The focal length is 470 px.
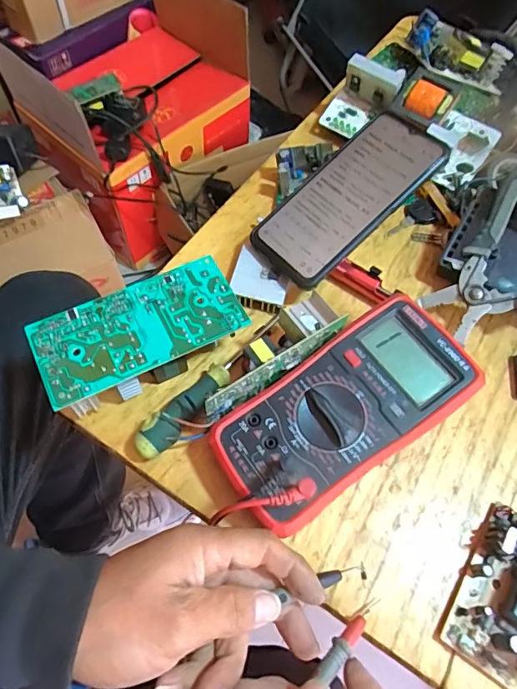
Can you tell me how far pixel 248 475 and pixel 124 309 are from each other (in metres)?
0.15

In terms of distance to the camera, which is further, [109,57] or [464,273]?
[109,57]

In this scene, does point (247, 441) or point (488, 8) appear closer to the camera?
point (247, 441)

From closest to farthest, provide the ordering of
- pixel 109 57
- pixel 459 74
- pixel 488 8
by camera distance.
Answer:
pixel 459 74 < pixel 488 8 < pixel 109 57

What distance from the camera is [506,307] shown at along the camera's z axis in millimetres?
377

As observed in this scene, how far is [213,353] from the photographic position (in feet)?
1.25

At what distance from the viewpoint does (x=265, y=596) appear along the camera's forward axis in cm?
27.4

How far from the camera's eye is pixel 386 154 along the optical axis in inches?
15.55

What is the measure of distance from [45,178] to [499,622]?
2.849ft

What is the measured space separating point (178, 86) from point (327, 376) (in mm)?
914

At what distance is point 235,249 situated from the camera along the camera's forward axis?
427 millimetres

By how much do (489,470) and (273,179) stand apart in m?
0.32

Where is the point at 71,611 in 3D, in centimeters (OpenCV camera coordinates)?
(-9.1, 13.0, 23.0)

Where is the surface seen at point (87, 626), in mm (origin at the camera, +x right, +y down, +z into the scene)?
(-82, 135, 226)

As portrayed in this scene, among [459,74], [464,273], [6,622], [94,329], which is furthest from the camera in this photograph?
[459,74]

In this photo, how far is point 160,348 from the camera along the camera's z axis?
334mm

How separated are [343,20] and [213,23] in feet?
1.01

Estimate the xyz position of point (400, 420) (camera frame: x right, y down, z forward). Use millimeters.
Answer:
(94, 51, 312)

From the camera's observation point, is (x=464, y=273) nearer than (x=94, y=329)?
No

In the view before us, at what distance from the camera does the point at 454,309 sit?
406mm

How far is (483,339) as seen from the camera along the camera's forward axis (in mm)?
395

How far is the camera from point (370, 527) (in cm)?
32.5

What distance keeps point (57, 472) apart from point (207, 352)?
0.32 metres
